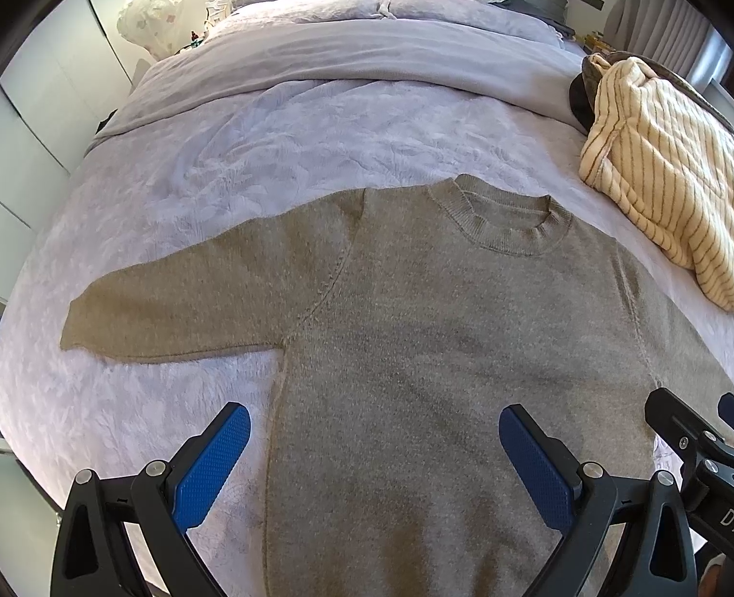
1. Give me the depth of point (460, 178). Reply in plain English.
Point (460, 178) has a depth from the camera of 12.9 inches.
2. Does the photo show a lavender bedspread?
Yes
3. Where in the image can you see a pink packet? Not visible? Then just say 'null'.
null
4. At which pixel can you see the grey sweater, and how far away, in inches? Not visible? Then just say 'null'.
(418, 352), 10.2 inches
